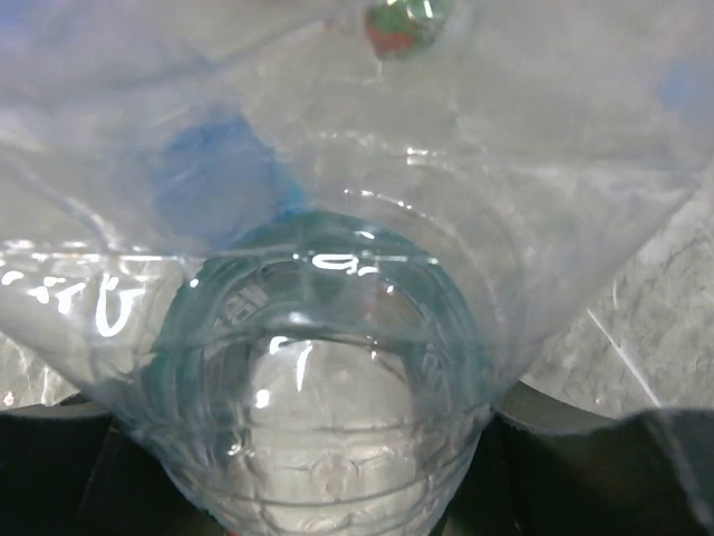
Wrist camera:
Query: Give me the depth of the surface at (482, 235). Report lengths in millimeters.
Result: 241 mm.
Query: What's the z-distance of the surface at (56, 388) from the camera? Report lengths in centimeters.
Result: 31.1 cm.
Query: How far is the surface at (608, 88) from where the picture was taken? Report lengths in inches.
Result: 10.7 in.
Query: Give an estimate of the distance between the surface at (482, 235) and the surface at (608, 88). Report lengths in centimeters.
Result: 13.3 cm.
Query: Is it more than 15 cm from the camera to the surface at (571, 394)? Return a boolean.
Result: True
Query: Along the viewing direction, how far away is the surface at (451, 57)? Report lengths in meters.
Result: 0.287 m.
